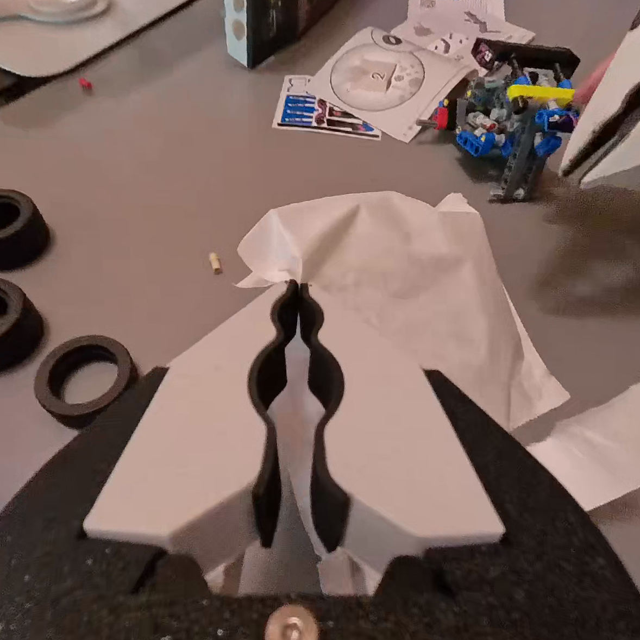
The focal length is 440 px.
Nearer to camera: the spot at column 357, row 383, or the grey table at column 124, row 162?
The spot at column 357, row 383.
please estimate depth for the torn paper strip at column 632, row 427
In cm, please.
16.2 centimeters.
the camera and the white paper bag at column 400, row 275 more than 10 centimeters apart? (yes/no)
Yes.
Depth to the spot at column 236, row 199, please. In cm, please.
29.0 centimeters.
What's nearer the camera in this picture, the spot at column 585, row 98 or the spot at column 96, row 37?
The spot at column 585, row 98.
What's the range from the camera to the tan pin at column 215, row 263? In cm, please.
25.0 centimeters.
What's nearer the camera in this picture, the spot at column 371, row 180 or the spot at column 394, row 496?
The spot at column 394, row 496.
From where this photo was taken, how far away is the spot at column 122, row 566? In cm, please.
5.8 centimeters.
